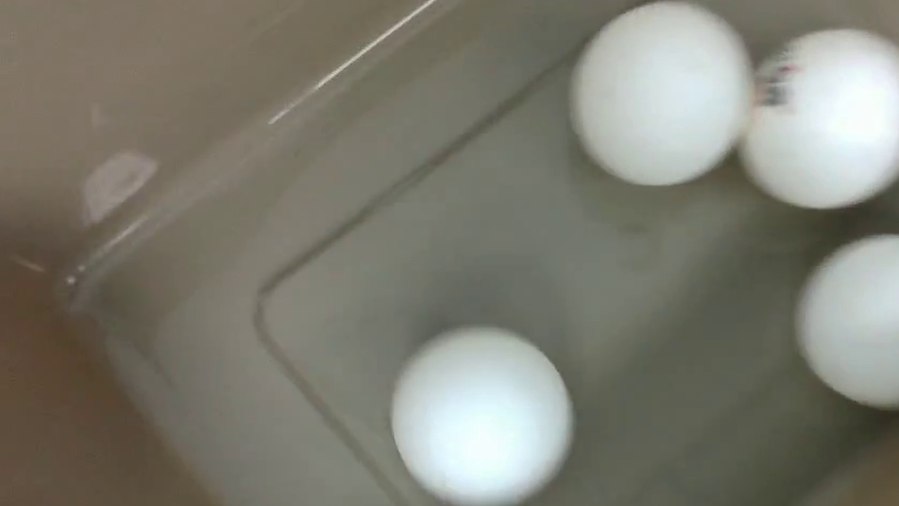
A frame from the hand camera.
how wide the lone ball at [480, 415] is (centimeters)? 4.0 cm
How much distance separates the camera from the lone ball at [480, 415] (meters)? 0.199 m
